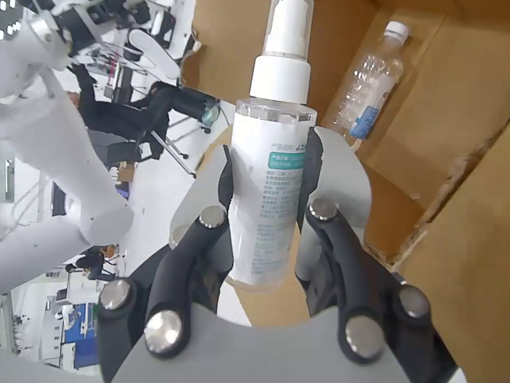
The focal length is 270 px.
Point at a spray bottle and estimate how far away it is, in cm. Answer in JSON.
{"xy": [274, 121], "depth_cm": 11.3}
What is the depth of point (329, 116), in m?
0.468
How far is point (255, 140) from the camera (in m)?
0.116
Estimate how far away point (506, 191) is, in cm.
12.8
